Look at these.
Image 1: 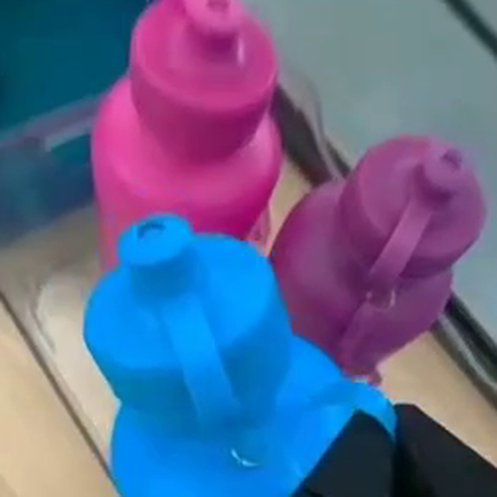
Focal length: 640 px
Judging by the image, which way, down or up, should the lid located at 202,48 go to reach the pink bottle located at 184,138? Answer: Down
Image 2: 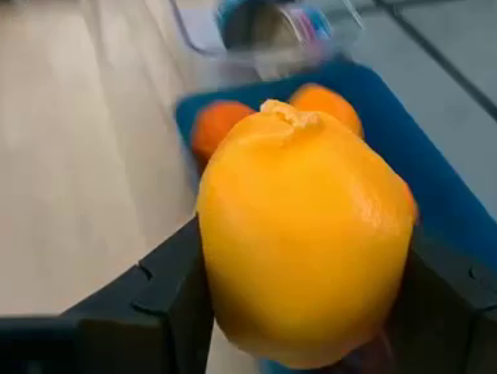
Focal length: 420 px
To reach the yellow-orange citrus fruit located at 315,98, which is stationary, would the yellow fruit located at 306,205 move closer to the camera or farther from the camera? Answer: Farther
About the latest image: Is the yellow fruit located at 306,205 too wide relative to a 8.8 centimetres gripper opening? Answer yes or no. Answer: No
